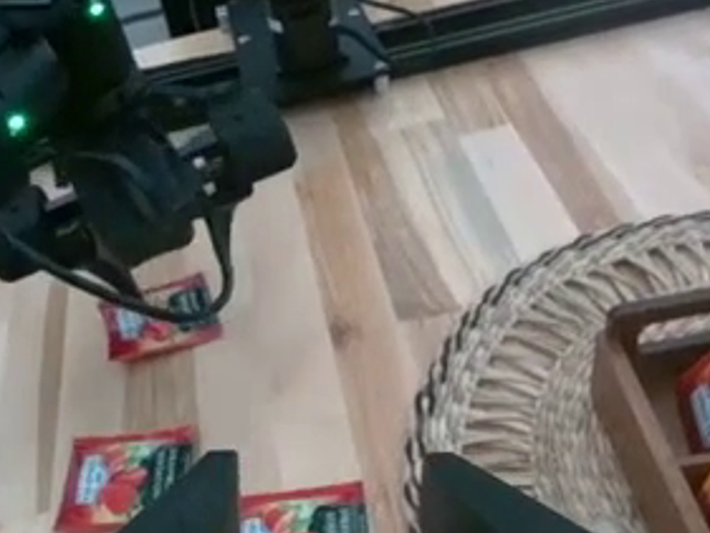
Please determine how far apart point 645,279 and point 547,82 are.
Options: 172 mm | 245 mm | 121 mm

245 mm

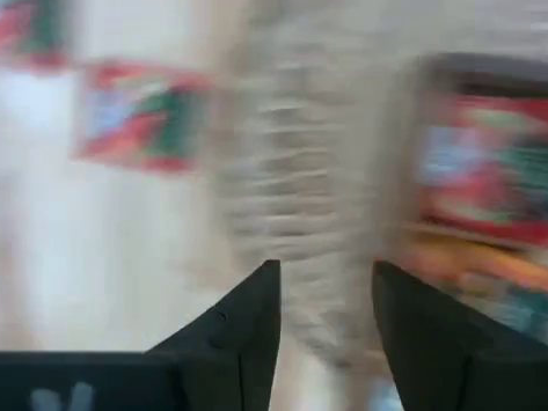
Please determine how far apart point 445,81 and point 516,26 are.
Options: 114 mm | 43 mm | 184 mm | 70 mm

70 mm

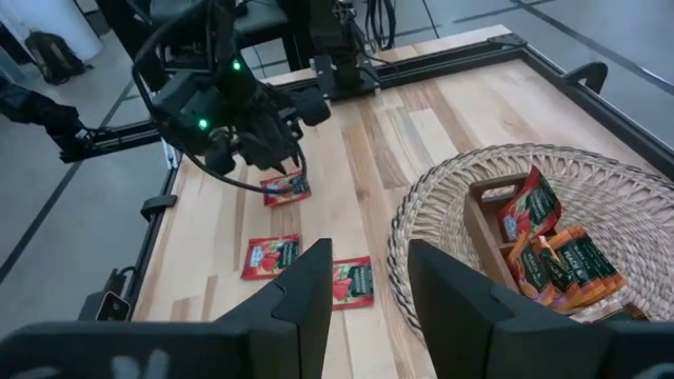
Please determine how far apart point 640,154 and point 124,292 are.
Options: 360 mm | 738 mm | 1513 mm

738 mm

